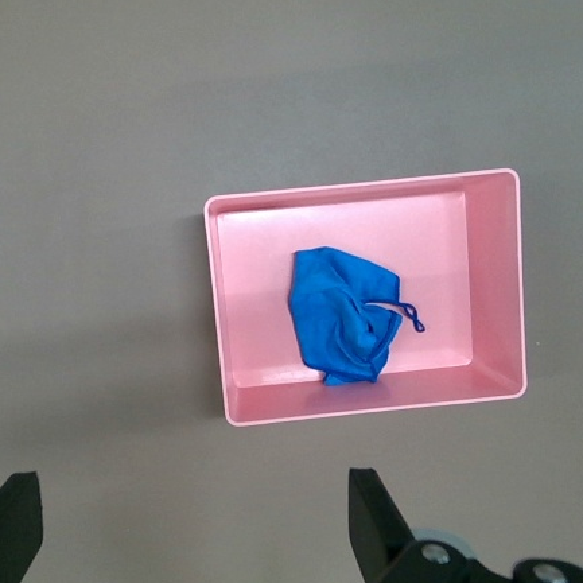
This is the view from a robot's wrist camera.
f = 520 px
Side to side, the width of the trash at column 341, row 315 is about 5 in.
distance from the trash at column 341, row 315 to the bin at column 496, row 288 is roughly 7 in
The distance from the camera to the trash at column 341, row 315 is 24 in.
